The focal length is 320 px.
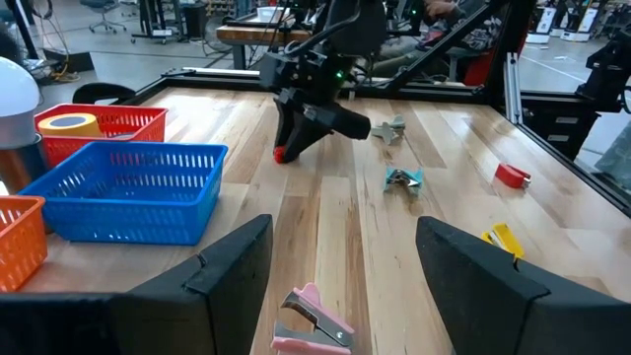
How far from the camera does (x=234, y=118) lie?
59.0cm

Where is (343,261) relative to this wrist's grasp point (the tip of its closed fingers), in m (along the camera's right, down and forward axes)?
(0.014, 0.057, 0.190)

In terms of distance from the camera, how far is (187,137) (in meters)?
0.515

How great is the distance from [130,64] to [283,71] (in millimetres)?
3428

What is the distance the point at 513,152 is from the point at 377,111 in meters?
0.257

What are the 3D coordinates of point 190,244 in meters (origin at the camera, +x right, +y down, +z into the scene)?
(-0.121, 0.060, 0.303)

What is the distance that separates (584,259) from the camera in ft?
1.029

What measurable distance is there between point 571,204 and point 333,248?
314mm

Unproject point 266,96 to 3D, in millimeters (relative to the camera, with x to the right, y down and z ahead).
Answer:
(-115, -189, 716)

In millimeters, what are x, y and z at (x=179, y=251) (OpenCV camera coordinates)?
(-130, 67, 300)

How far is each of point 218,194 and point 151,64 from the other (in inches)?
132.53

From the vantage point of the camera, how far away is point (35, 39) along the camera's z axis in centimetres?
331.7

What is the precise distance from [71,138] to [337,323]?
35.7cm

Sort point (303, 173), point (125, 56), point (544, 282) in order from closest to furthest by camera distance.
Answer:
1. point (544, 282)
2. point (303, 173)
3. point (125, 56)

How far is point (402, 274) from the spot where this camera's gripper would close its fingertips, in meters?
0.202

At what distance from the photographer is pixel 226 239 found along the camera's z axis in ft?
0.277

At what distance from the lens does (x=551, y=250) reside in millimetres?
323

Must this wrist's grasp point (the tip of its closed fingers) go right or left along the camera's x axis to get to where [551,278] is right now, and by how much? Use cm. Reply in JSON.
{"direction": "right", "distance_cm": 3.8}

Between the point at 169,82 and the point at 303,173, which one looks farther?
the point at 169,82

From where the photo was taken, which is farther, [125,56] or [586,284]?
[125,56]

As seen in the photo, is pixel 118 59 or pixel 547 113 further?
pixel 118 59

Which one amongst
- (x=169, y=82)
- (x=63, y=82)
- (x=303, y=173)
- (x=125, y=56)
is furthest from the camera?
(x=125, y=56)

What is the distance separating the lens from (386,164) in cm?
46.5

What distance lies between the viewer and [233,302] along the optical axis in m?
0.070

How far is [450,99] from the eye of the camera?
73.2 centimetres

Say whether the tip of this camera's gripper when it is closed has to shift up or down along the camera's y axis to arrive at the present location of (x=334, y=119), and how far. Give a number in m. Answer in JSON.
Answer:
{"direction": "up", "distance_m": 0.093}

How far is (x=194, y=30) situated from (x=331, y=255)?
4309 millimetres
